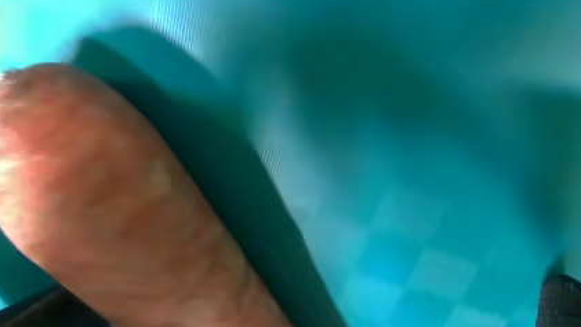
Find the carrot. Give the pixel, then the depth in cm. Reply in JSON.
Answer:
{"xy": [119, 231], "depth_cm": 7.8}

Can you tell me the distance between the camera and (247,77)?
3.30 inches

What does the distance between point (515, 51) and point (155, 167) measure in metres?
0.065

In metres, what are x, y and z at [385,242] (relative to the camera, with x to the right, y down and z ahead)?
(0.021, 0.017, 0.096)

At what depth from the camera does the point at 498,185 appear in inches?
3.34

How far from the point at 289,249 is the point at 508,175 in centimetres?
4.9

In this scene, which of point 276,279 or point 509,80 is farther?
point 276,279

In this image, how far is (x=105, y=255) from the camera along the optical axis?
7.9cm

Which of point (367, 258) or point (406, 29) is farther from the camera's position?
point (367, 258)

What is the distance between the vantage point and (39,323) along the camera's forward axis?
3.08 inches

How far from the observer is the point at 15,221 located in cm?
7.5

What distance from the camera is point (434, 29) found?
0.073 metres

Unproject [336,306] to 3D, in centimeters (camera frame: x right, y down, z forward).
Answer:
(1.1, 3.4, 10.7)

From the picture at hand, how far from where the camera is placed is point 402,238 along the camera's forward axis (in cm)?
9.5

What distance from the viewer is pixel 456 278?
9.7cm

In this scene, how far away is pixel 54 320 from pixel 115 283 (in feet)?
0.038

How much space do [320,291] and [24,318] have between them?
0.190ft
